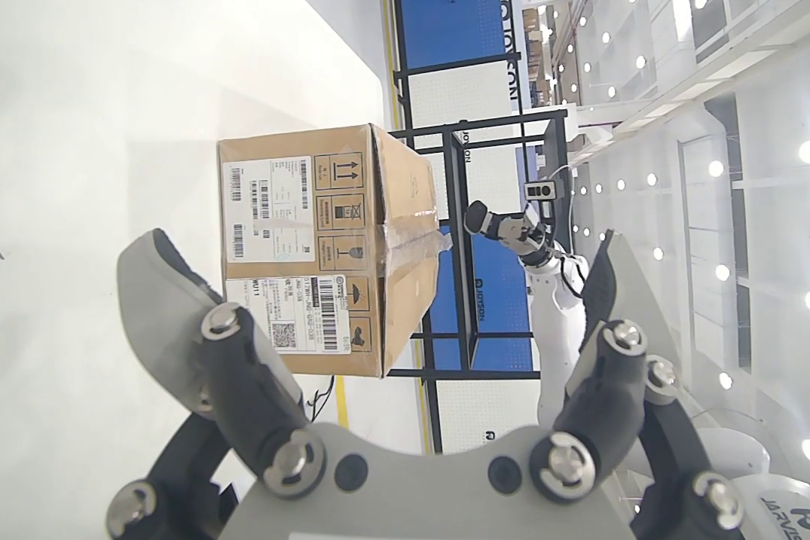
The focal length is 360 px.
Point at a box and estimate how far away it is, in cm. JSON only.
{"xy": [332, 238], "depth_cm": 33.7}
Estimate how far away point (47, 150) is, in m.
0.211
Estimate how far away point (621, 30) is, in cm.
488.5
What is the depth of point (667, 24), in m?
4.138
